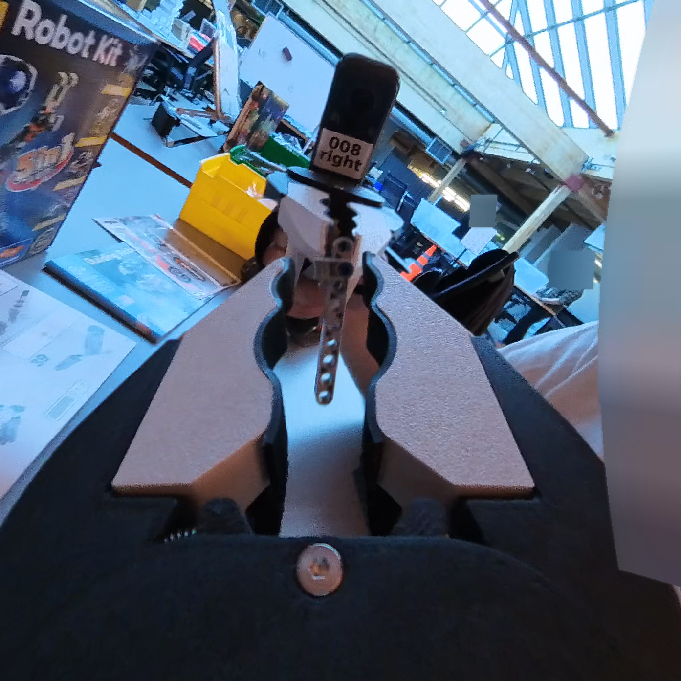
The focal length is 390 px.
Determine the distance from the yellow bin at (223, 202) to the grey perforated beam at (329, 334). 53.5 cm
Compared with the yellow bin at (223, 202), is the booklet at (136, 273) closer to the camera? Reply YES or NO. YES
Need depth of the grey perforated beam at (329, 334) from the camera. 16.4 cm
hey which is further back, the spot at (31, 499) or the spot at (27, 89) the spot at (27, 89)
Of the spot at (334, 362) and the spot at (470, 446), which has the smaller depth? the spot at (470, 446)
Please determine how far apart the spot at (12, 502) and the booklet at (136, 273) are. 27.8 cm
